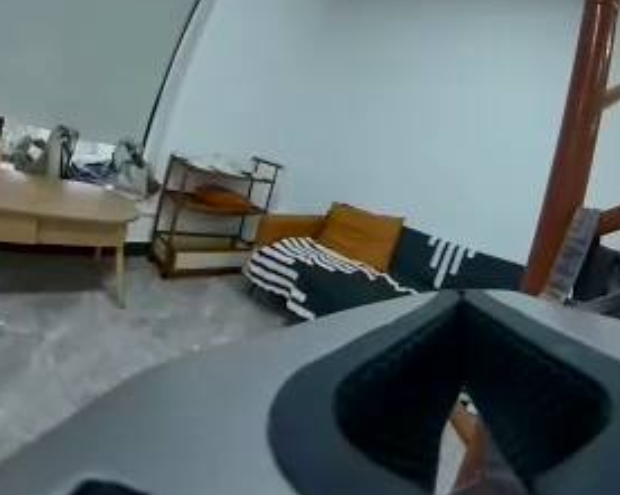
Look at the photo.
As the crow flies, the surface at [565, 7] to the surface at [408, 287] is 2.1 metres.
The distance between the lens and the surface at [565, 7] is 1.3 metres.
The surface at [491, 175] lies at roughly 1.8 metres from the camera.
